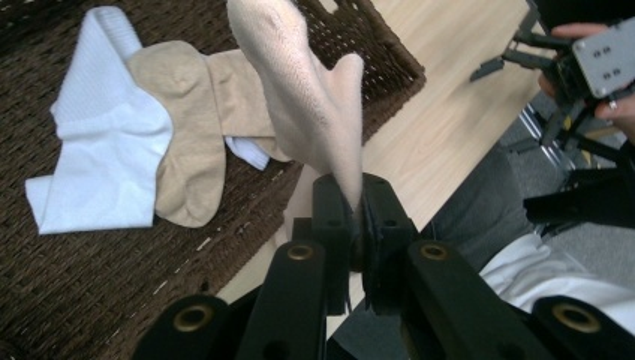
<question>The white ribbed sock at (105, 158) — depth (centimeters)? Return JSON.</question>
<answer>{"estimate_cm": 27.9}</answer>
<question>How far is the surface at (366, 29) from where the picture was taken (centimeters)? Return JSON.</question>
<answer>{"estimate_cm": 26.3}</answer>
